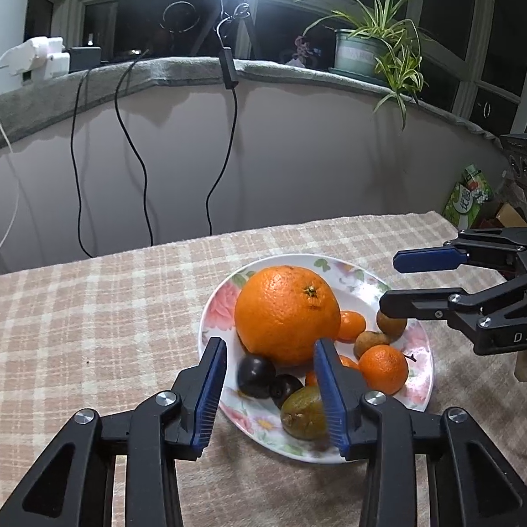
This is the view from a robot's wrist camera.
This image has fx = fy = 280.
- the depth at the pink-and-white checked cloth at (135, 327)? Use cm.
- 21.1 cm
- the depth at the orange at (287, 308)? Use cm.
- 16.8 cm
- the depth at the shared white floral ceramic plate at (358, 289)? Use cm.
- 24.4 cm
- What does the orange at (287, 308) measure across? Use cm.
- 7.1 cm
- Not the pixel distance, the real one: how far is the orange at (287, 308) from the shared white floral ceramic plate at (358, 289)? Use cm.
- 10.3 cm
